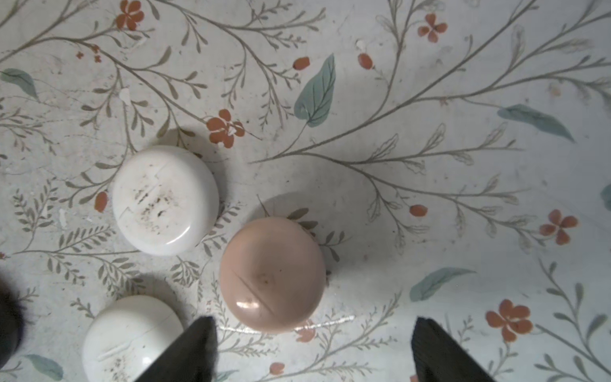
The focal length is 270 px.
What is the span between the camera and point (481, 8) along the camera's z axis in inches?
4.62

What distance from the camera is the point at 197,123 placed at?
142 millimetres

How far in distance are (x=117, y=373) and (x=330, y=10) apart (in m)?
0.19

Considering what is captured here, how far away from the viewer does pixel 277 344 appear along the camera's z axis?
0.15 m

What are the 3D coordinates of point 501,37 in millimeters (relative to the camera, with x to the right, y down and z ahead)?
(91, -66, 117)

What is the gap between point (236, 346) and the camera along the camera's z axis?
150mm

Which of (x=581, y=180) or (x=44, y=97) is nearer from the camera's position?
(x=581, y=180)

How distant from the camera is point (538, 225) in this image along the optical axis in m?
0.12

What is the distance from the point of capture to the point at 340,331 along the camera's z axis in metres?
0.14

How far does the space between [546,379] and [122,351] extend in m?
0.20

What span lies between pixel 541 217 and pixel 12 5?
298 mm

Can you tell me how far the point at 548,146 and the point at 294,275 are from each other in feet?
0.42

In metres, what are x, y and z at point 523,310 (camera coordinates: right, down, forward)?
(0.105, 0.053, 0.126)

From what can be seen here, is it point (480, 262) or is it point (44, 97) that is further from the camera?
point (44, 97)

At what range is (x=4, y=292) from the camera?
16.8cm

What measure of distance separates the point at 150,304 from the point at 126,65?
0.12 m

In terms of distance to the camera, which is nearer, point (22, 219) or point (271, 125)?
point (271, 125)

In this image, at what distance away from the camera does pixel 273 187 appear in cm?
13.9

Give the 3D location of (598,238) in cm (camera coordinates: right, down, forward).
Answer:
(13.6, 2.0, 11.9)

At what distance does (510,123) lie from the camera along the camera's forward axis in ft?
0.39

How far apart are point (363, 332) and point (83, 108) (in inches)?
7.42
